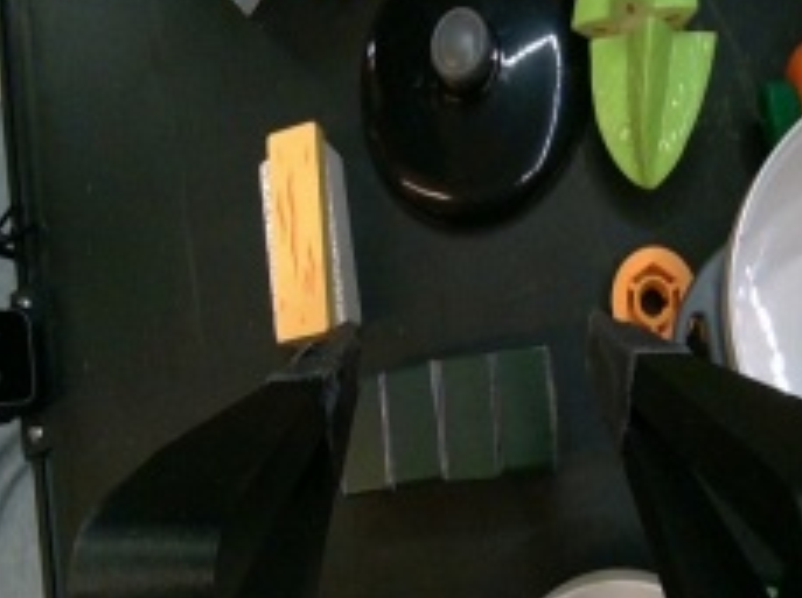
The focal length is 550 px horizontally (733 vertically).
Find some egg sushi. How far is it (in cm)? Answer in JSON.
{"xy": [306, 222], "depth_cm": 26.2}
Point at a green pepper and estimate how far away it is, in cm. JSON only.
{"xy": [646, 54], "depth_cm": 22.1}
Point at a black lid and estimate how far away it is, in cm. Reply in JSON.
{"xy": [478, 71], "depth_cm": 25.3}
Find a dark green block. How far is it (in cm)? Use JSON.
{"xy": [453, 417], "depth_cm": 22.6}
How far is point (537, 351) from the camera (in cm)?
22.2
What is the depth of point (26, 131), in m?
0.36
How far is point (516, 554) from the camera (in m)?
0.25
